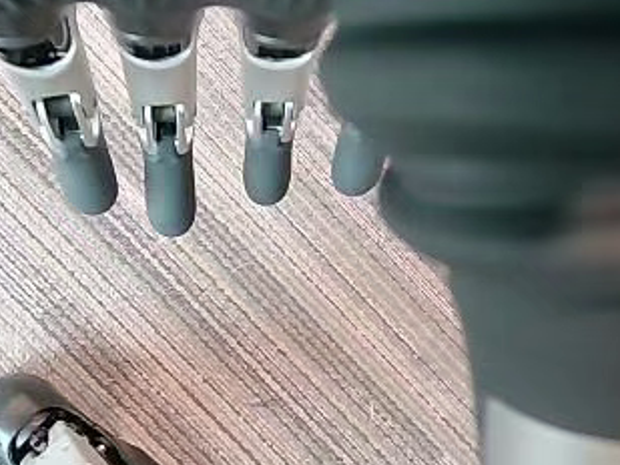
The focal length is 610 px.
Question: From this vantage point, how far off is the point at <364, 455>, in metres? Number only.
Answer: 0.498

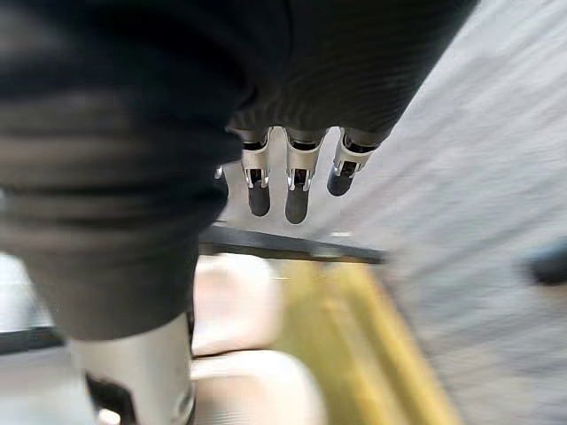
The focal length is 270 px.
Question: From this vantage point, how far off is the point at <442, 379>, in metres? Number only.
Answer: 0.533

